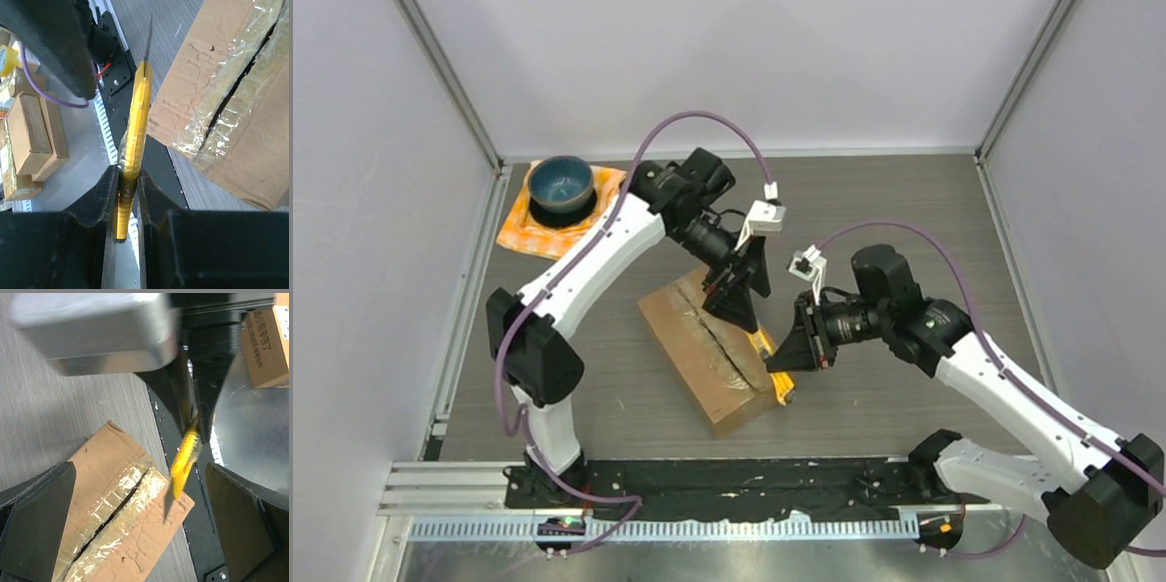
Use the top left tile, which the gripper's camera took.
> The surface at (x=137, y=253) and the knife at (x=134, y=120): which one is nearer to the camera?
the knife at (x=134, y=120)
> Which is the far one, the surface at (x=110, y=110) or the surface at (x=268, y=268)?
the surface at (x=110, y=110)
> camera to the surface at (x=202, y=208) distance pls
roughly 33.8cm
